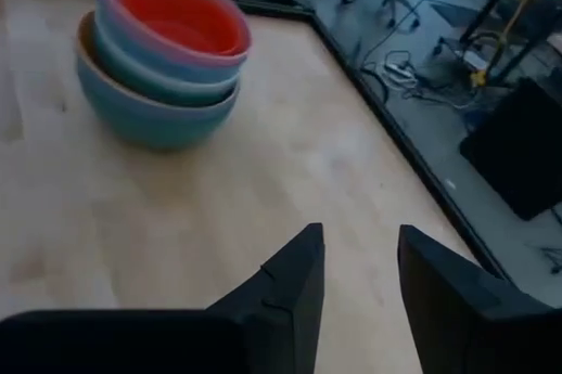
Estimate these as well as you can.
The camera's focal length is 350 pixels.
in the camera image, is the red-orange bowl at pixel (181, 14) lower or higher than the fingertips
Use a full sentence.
The red-orange bowl at pixel (181, 14) is higher in the camera image.
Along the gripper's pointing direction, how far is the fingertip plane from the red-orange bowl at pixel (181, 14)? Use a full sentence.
Projected onto the approach axis, the distance from the fingertips to the red-orange bowl at pixel (181, 14) comes to 35.2 cm.
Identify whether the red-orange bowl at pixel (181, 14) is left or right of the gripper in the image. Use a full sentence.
Aligning the TCP with the red-orange bowl at pixel (181, 14) requires a shift to the left.
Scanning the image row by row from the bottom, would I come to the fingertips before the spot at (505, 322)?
No.
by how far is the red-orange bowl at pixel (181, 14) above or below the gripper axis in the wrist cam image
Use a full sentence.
In the gripper's frame, the red-orange bowl at pixel (181, 14) sits relative to its pointing line, up or down, at 9.2 cm up.
